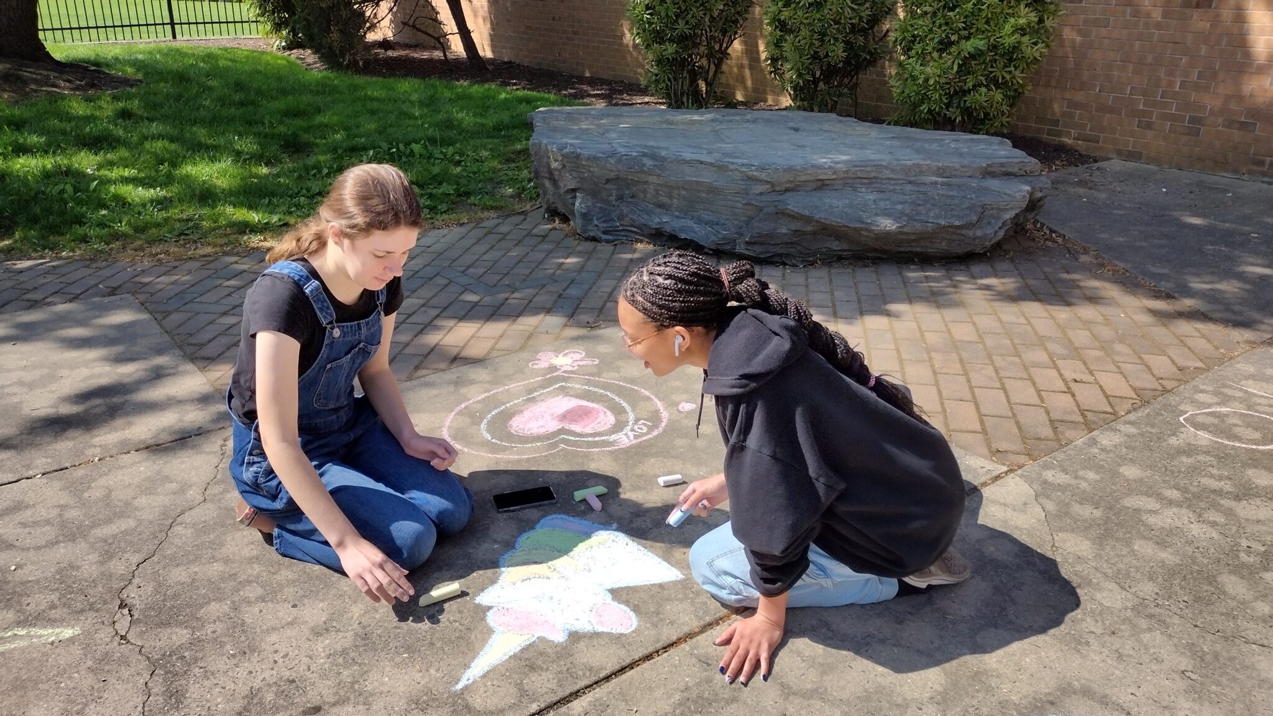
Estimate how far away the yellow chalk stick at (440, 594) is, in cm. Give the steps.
Opposite edges: (417, 602), (461, 587)
Physical span: about 12.8 cm
Span in the image = sqrt((461 - 417)^2 + (602 - 587)^2) = 46 px
Focal length: about 910 px
Depth = focal length * physical span / span in the image = 910 * 12.8 / 46 = 253.2 cm
